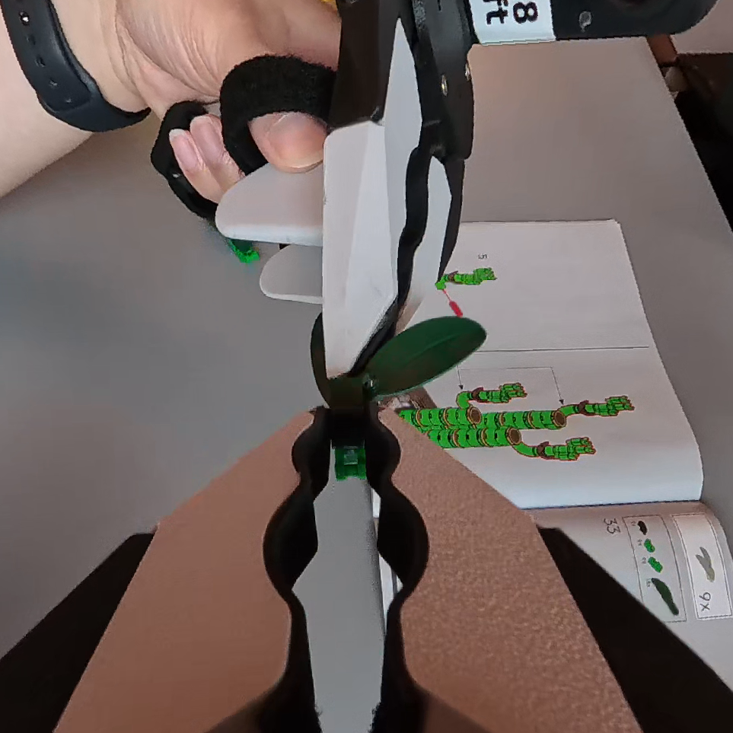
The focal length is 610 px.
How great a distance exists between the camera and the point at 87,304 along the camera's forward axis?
1.191ft

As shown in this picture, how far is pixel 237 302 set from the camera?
372mm

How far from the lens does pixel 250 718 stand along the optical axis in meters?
0.06

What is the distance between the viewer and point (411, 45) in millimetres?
200

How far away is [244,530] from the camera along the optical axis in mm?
92

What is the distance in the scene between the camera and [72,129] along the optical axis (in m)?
0.29

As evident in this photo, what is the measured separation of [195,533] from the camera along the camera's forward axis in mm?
92

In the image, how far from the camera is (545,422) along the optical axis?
13.20 inches

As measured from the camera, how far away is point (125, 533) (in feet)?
0.95
